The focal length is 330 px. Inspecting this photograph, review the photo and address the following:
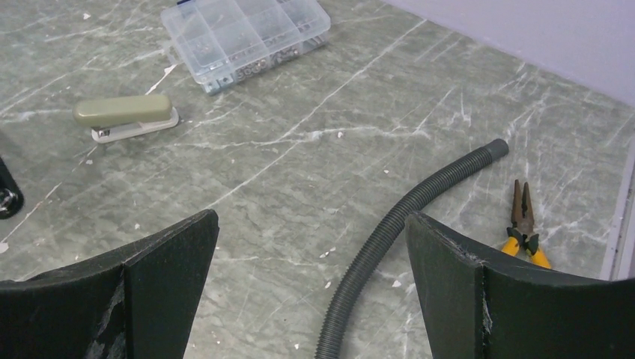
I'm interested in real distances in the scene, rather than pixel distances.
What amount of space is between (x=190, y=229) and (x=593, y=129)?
0.53m

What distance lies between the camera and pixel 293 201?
0.39m

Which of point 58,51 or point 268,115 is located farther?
point 58,51

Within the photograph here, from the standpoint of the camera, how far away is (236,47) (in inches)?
16.80

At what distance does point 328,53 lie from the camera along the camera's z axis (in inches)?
18.89

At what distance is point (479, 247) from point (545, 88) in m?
0.48

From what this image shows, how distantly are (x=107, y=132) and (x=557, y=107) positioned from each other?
1.984ft

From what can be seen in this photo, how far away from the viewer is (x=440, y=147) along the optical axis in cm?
42.2

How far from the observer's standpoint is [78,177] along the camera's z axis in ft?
1.29

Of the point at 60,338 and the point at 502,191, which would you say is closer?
the point at 60,338

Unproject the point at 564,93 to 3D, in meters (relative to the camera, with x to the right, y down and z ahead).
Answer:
(0.346, -0.121, 0.461)

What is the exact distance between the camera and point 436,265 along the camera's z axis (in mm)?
108

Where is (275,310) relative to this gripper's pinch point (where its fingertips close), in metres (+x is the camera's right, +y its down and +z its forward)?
(-0.044, 0.121, 0.191)

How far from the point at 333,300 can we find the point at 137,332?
266 millimetres

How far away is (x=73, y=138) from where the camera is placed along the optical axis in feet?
1.36

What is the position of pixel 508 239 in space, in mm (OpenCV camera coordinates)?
(213, 71, 372)

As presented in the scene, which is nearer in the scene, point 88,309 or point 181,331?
point 88,309

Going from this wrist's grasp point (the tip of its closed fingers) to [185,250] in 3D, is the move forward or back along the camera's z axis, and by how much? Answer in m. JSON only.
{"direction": "back", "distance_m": 0.032}

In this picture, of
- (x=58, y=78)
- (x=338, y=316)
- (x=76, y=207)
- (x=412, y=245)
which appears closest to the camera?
(x=412, y=245)

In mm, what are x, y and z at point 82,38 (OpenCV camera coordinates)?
(-360, -209, 480)

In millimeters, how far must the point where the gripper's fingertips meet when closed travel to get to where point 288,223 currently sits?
234

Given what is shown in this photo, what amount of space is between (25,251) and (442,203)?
47.9 cm

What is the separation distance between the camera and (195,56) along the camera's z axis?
0.42m

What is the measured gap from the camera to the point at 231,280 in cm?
35.1

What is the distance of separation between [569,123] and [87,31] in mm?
711

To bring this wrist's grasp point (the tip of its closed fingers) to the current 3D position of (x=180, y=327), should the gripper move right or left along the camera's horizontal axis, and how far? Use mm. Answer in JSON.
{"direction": "left", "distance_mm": 44}

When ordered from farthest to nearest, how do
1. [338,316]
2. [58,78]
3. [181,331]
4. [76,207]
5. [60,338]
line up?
[58,78]
[76,207]
[338,316]
[181,331]
[60,338]
